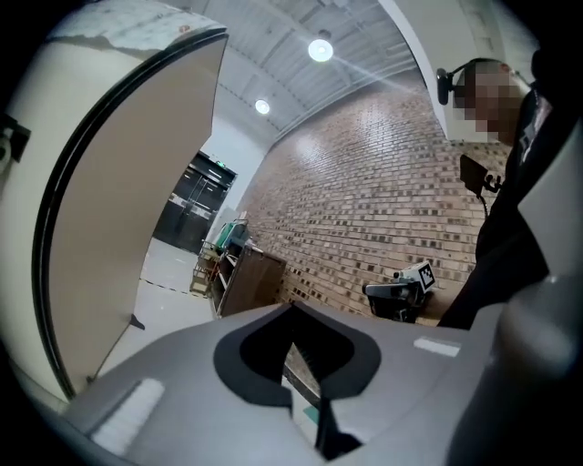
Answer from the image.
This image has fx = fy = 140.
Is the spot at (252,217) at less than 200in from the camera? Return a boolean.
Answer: true
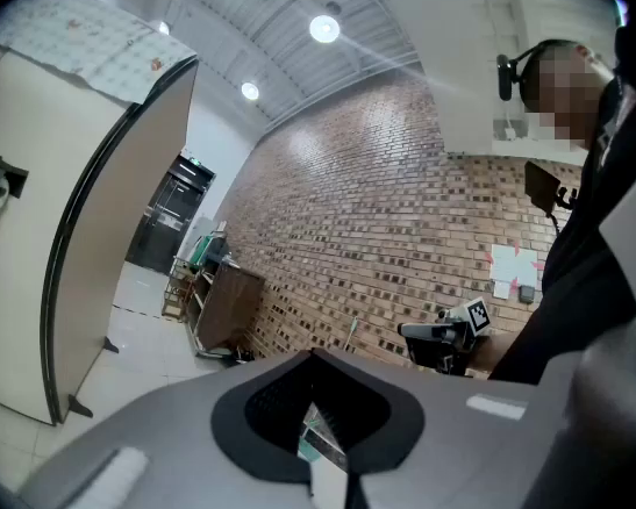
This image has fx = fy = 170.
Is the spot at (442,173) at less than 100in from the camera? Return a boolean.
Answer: true
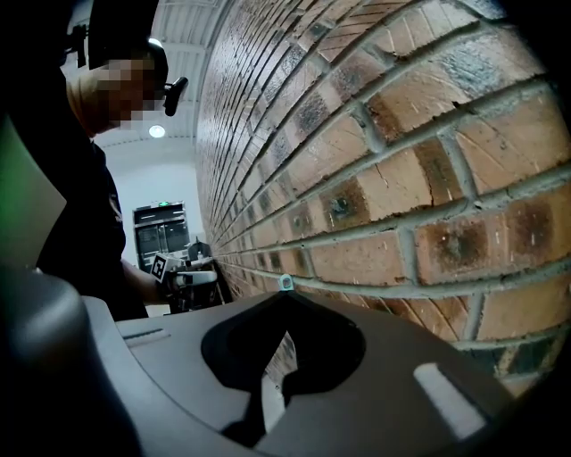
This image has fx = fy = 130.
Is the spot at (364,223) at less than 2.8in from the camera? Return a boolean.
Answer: false
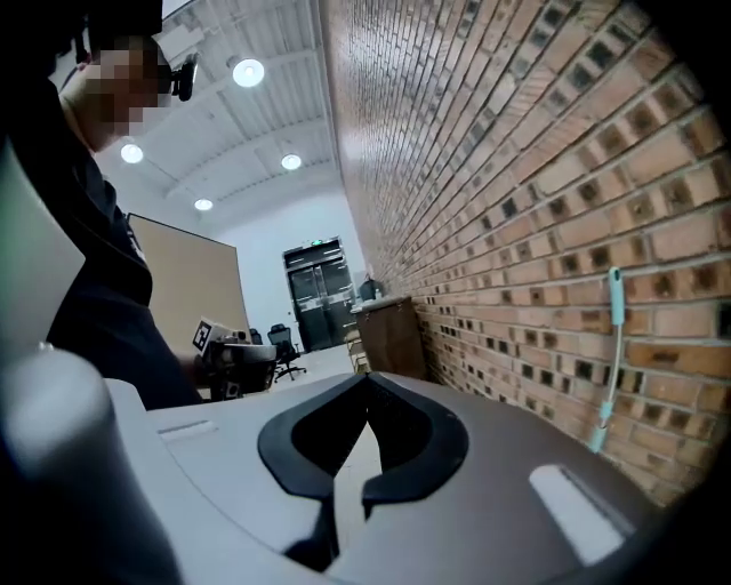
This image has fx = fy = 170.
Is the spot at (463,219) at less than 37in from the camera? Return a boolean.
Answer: true
